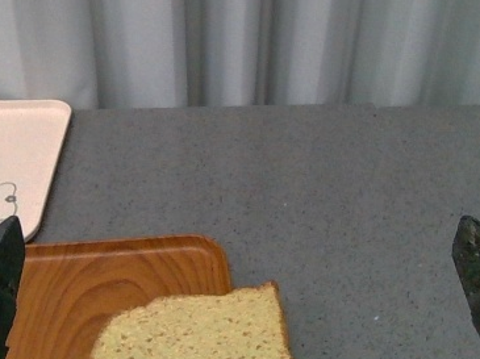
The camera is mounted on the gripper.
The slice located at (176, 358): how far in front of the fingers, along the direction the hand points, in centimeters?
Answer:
15.3 cm.
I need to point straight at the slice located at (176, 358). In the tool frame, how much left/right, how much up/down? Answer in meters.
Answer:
You'd move 0.014 m left and 0.262 m down.
